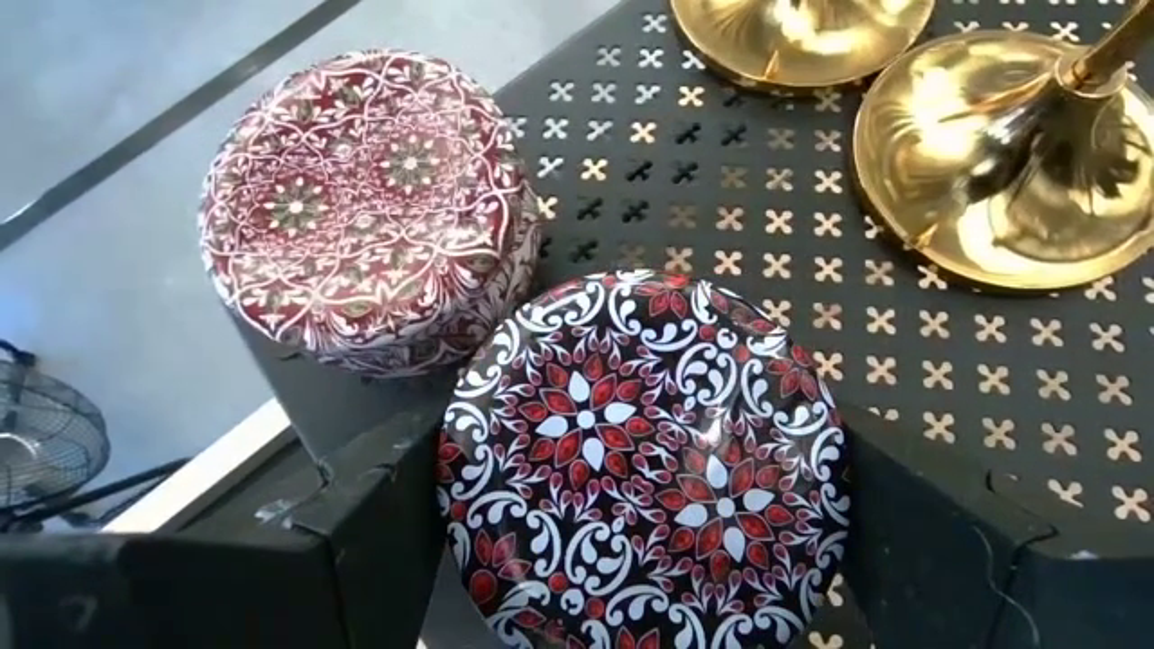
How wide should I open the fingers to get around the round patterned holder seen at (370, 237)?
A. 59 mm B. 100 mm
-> A.
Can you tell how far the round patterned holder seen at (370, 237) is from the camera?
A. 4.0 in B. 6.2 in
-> A.
